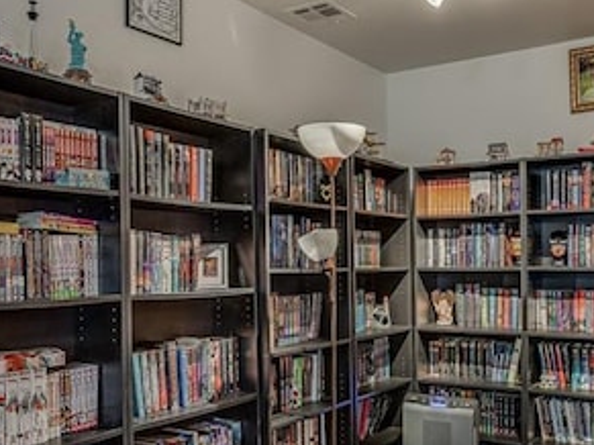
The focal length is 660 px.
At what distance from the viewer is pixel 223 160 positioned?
2850mm

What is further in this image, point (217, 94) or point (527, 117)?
point (527, 117)

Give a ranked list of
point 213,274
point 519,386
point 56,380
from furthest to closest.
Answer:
point 519,386, point 213,274, point 56,380

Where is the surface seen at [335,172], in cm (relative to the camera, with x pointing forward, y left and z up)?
(305, -19, 22)

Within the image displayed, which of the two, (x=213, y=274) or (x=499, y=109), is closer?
(x=213, y=274)

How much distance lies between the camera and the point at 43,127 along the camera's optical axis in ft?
7.24

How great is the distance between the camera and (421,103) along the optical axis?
4.19 meters

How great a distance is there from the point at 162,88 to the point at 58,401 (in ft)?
4.22

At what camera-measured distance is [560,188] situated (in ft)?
11.1

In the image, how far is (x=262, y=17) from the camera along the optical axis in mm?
3365

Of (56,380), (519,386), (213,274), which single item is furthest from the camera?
(519,386)

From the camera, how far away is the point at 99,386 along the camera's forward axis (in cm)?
231

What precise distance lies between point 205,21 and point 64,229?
126cm

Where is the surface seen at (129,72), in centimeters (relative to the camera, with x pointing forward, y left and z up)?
(272, 62, 57)

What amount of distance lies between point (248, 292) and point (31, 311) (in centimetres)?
78

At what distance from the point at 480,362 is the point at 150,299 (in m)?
2.02

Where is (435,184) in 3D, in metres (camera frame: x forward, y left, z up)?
(3.82, -0.82, 0.22)

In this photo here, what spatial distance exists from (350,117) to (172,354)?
6.53 ft

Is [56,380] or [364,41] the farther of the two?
[364,41]

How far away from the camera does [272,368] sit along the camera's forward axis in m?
2.88

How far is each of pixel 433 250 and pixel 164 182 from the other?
184 cm

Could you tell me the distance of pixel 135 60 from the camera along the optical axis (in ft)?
9.01

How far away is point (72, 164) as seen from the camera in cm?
228
